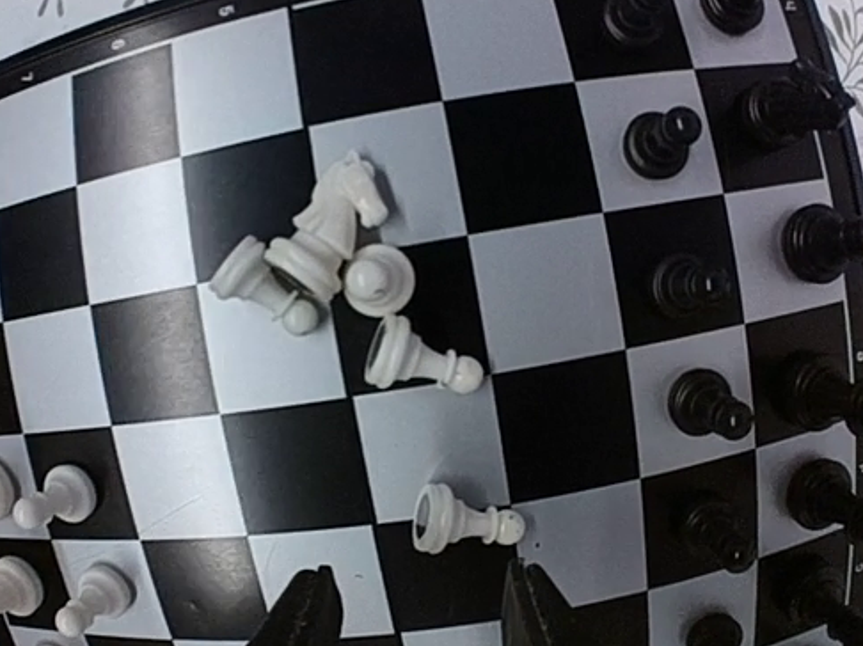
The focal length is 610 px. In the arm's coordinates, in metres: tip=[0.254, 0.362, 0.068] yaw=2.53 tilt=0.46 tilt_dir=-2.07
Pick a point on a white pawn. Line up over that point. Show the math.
White pawn: at (444, 519)
Where the gripper would land: (423, 533)
Offset right in the picture ~ 0.004 m
Offset up in the picture ~ 0.003 m
Picture right, in the arm's axes = (cos(yaw), sin(yaw)) = (cos(2.53), sin(2.53)) = (-0.819, 0.574)
Picture up, in the arm's axes = (-sin(yaw), cos(yaw)) = (-0.574, -0.819)
Move = offset right * picture right + offset up * picture up = 0.004 * (-0.819, 0.574) + 0.003 * (-0.574, -0.819) = (-0.005, 0.000) m
New position = tip + move = (0.254, 0.362) + (-0.005, 0.000) = (0.249, 0.362) m
Distance to move = sqrt((-0.005)**2 + 0.000**2) = 0.005 m
Lined up to begin with (within 0.02 m)? 0.005 < 0.02, so yes
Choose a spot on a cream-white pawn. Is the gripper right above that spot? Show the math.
Cream-white pawn: at (400, 357)
Where the gripper would land: (423, 533)
Offset right in the picture ~ -0.004 m
Offset up in the picture ~ 0.037 m
Picture right, in the arm's axes = (cos(yaw), sin(yaw)) = (cos(2.53), sin(2.53)) = (-0.819, 0.574)
Picture up, in the arm's axes = (-sin(yaw), cos(yaw)) = (-0.574, -0.819)
Move = offset right * picture right + offset up * picture up = -0.004 * (-0.819, 0.574) + 0.037 * (-0.574, -0.819) = (-0.018, -0.033) m
New position = tip + move = (0.254, 0.362) + (-0.018, -0.033) = (0.236, 0.329) m
Distance to move = sqrt((-0.018)**2 + (-0.033)**2) = 0.038 m
Lined up (within 0.02 m)? 0.038 >= 0.02, so no
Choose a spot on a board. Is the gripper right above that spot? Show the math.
Board: at (167, 132)
Where the gripper would land: (423, 533)
Offset right in the picture ~ -0.062 m
Offset up in the picture ~ 0.091 m
Picture right, in the arm's axes = (cos(yaw), sin(yaw)) = (cos(2.53), sin(2.53)) = (-0.819, 0.574)
Picture up, in the arm's axes = (-sin(yaw), cos(yaw)) = (-0.574, -0.819)
Move = offset right * picture right + offset up * picture up = -0.062 * (-0.819, 0.574) + 0.091 * (-0.574, -0.819) = (-0.001, -0.110) m
New position = tip + move = (0.254, 0.362) + (-0.001, -0.110) = (0.253, 0.252) m
Distance to move = sqrt((-0.001)**2 + (-0.110)**2) = 0.110 m
Lined up (within 0.02 m)? 0.110 >= 0.02, so no
